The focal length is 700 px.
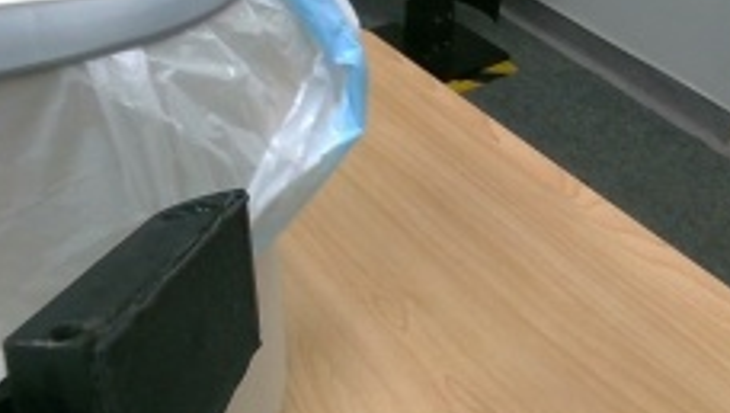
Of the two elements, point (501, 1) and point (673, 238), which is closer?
point (673, 238)

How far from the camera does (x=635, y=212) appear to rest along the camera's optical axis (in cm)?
133.5

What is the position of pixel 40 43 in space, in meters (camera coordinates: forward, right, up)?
(0.168, -0.072, 0.037)

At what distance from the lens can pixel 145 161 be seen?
18.5 centimetres

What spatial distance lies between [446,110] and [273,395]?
30.1cm

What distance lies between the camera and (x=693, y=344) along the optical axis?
395mm

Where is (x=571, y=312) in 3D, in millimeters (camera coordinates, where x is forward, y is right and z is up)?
(417, 128, -65)

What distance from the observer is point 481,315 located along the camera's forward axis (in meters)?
0.42

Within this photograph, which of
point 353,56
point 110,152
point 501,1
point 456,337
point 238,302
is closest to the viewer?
point 238,302

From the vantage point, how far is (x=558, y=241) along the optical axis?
461 millimetres

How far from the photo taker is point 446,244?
460 mm

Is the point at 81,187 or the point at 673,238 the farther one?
the point at 673,238

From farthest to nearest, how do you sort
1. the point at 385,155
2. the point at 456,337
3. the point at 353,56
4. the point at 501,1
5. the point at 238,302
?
1. the point at 501,1
2. the point at 385,155
3. the point at 456,337
4. the point at 353,56
5. the point at 238,302

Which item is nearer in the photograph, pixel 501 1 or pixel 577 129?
pixel 577 129

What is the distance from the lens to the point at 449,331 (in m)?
0.41

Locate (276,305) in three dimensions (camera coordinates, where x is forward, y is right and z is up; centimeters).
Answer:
(33.3, -3.9, -4.5)

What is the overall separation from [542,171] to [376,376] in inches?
8.48

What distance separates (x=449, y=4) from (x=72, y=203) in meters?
1.62

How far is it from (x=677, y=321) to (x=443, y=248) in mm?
155

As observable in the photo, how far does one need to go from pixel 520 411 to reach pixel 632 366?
2.92 inches

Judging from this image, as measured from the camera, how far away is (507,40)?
183.2 centimetres

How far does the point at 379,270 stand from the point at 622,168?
1.14 meters

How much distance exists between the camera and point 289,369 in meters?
0.40
